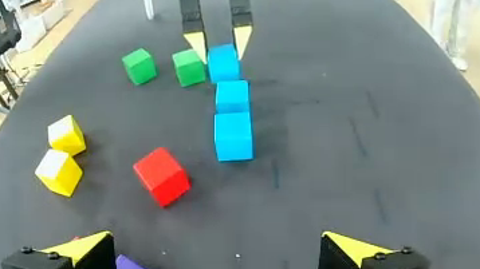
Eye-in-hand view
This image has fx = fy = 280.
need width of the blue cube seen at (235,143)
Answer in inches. The blue cube seen at (235,143): about 1.1 in.
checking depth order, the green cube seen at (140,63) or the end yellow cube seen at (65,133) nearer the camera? The end yellow cube, it seems.
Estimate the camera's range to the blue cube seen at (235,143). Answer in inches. It's roughly 9.1 in from the lens.
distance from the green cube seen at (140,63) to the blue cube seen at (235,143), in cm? 17.2 cm
